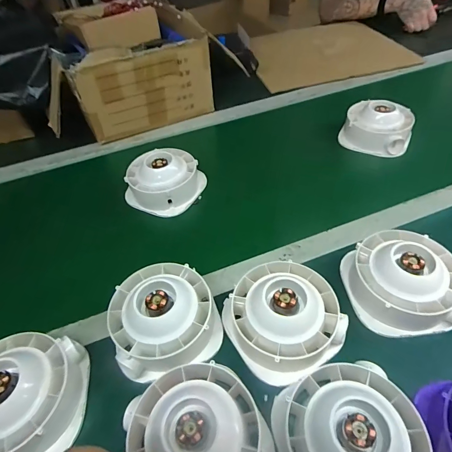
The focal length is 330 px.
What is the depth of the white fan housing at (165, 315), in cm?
42.2
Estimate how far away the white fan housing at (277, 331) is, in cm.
40.9
